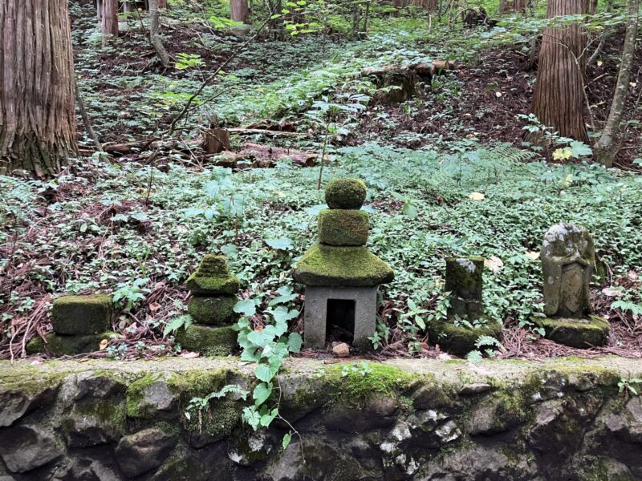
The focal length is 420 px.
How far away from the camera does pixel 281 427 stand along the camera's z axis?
2520 millimetres

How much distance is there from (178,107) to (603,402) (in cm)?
996

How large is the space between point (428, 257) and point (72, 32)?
57.2 ft

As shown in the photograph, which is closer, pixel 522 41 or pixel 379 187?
pixel 379 187

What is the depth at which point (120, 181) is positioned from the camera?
4.98m

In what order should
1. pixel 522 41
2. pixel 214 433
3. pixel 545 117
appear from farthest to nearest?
pixel 522 41
pixel 545 117
pixel 214 433

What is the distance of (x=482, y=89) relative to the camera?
10.4m

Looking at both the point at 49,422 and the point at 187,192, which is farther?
the point at 187,192

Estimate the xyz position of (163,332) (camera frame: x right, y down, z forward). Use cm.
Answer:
(-116, 67, 308)

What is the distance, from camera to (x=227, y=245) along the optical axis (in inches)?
145

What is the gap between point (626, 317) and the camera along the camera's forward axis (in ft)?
11.5

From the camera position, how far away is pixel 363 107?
14.9 ft

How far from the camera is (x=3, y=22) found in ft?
15.4

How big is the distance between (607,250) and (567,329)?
1397 millimetres

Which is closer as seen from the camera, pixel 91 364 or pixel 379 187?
pixel 91 364

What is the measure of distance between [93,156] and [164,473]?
4338 millimetres

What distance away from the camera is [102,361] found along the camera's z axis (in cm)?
272

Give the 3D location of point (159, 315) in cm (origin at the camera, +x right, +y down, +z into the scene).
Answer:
(-122, 57, 318)

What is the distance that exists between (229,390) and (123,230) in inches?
87.4

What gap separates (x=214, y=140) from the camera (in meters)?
7.16

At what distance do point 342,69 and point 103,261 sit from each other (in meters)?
6.66

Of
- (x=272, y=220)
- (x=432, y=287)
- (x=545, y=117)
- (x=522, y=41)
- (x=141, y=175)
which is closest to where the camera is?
(x=432, y=287)

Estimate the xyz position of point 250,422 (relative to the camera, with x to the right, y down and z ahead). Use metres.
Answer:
(-0.40, 1.04, 2.38)
